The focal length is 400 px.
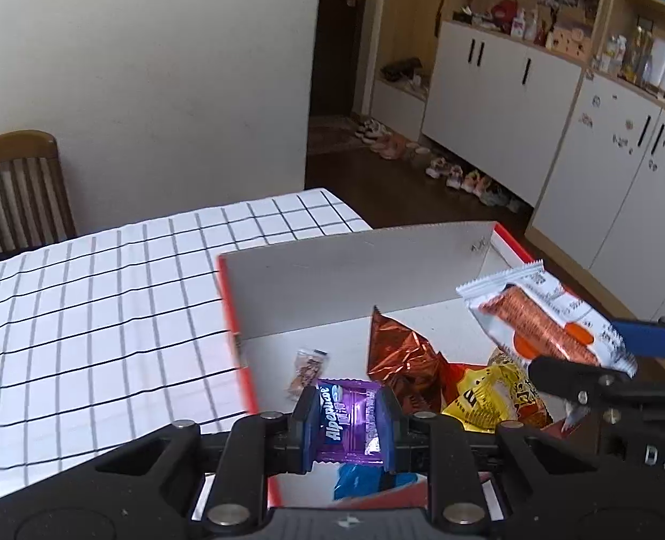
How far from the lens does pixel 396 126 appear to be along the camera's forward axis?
2.725 m

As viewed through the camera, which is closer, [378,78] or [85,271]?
[85,271]

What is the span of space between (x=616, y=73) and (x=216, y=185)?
5.847 feet

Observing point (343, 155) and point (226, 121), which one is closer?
point (226, 121)

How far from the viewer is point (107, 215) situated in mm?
1111

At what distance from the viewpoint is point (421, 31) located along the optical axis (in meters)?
2.535

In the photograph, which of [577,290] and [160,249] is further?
[577,290]

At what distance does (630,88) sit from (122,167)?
1.919 metres

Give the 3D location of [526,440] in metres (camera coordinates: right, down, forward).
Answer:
(0.047, 0.041, 0.083)

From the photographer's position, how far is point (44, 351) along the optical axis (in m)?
0.339

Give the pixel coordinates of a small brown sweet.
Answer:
(306, 372)

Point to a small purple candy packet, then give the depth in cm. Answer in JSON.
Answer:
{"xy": [348, 425], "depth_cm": 12.4}

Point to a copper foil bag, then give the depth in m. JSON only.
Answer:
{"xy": [405, 350], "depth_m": 0.313}

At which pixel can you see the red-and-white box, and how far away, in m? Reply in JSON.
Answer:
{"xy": [351, 270], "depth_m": 0.369}

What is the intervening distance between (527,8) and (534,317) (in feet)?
8.106

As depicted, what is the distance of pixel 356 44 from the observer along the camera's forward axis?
2.700 metres

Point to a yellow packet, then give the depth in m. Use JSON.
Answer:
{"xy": [490, 393], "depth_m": 0.245}

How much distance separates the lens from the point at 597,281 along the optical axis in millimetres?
1591

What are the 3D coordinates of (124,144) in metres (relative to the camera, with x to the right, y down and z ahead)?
(-0.602, -0.372, 1.016)

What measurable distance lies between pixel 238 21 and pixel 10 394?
1.056m

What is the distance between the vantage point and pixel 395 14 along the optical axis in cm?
248.3

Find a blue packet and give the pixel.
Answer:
(356, 479)

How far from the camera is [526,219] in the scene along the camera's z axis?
6.843 feet
